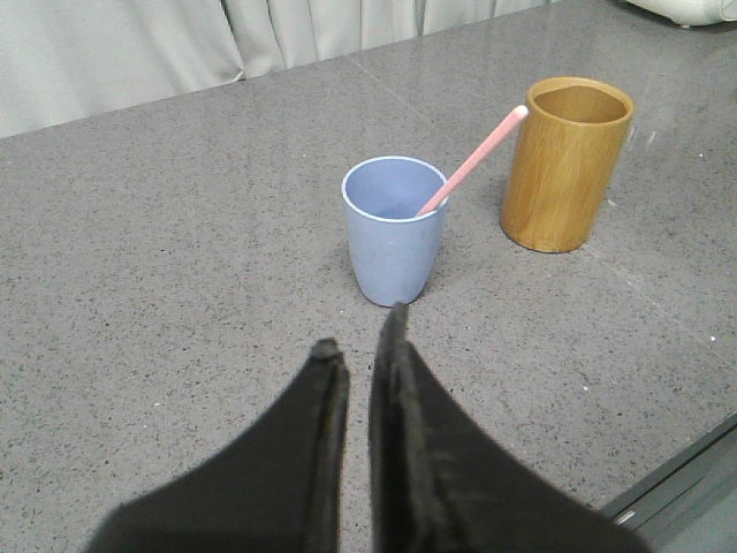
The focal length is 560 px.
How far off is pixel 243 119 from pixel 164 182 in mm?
141

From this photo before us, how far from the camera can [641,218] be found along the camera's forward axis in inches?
21.48

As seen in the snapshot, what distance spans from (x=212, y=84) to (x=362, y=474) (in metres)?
0.562

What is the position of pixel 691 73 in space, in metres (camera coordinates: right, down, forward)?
(0.433, -0.239, 0.766)

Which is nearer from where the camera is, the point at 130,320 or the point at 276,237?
the point at 130,320

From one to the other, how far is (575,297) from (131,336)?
0.359m

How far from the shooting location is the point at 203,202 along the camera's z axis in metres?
0.568

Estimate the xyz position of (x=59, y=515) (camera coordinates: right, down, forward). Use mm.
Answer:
(-188, 160, 345)

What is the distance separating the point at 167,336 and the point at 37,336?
10.1cm

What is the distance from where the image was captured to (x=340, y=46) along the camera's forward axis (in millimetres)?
804

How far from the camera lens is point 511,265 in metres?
0.499

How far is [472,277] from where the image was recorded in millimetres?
490

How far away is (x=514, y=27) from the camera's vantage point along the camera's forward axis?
88.3cm

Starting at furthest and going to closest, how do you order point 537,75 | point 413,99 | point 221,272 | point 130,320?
point 537,75, point 413,99, point 221,272, point 130,320

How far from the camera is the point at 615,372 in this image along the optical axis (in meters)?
0.419

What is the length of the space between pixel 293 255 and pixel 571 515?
1.498 feet

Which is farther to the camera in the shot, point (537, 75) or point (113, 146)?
point (537, 75)

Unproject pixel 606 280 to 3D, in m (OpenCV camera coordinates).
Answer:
(0.203, 0.025, 0.486)

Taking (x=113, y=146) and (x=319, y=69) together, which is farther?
(x=319, y=69)

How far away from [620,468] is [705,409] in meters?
0.084

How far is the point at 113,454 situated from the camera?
374 mm

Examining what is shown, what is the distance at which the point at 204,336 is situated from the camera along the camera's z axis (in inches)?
17.49

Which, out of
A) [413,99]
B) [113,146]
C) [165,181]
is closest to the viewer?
[165,181]
